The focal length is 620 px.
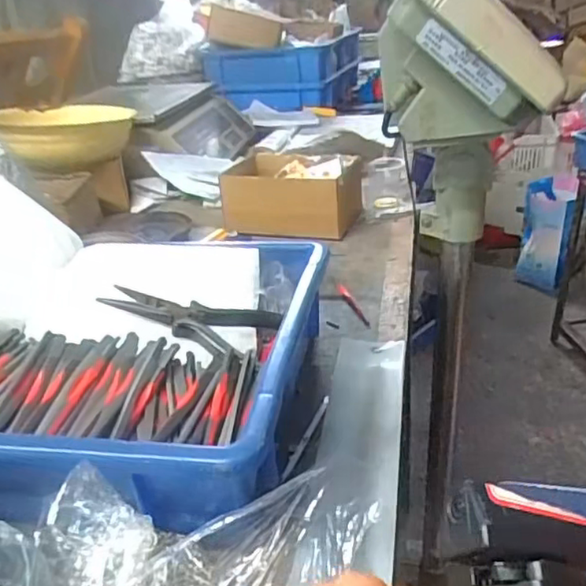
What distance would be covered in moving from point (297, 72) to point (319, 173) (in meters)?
0.636

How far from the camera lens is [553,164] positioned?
2145mm

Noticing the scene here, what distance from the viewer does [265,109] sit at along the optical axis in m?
1.345

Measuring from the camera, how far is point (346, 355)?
489 mm

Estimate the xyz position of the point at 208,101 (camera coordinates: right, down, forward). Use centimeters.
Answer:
(-15.6, -35.1, 119.9)

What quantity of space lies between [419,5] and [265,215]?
1.035 ft

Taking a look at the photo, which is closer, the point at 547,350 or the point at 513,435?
the point at 513,435

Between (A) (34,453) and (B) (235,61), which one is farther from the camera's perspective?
(B) (235,61)

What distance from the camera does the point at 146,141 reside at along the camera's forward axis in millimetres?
928

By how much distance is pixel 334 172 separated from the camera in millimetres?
772

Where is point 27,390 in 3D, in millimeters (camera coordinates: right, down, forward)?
(-161, 60, 376)

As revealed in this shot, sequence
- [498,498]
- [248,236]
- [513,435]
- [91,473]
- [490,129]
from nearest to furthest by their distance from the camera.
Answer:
[498,498] < [91,473] < [490,129] < [248,236] < [513,435]

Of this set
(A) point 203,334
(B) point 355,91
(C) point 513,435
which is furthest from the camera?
(B) point 355,91

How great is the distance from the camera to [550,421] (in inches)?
53.64

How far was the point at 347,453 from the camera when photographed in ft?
1.242

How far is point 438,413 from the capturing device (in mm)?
830

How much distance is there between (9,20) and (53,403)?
1.167 metres

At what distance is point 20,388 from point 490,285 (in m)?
1.773

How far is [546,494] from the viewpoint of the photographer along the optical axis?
3.324 feet

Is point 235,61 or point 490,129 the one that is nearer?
point 490,129

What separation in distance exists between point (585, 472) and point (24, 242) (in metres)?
1.160

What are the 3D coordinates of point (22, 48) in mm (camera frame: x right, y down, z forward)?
(-436, -390, 1061)

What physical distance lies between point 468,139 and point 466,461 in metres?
0.876
